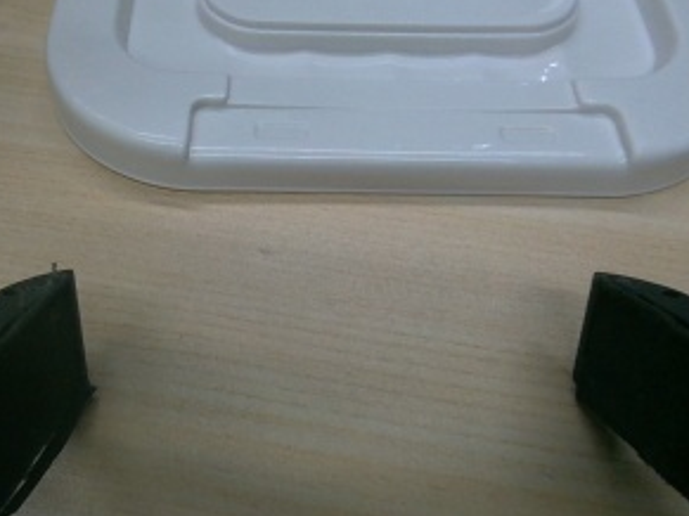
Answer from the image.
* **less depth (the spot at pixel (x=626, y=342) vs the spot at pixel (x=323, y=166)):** The spot at pixel (x=626, y=342).
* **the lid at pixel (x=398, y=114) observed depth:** 0.11 m.
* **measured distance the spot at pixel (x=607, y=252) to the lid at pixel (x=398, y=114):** 0.05 m.
